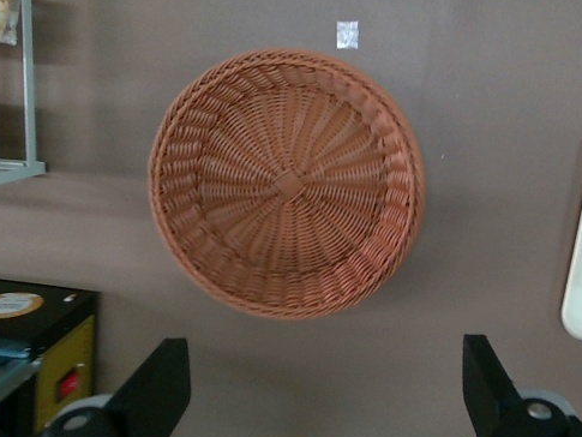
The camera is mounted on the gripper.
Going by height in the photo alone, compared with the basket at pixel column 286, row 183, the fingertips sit lower.
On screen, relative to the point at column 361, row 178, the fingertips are lower.
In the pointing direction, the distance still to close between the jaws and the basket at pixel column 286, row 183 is 381 mm.
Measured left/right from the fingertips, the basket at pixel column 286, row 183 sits 69 mm left.
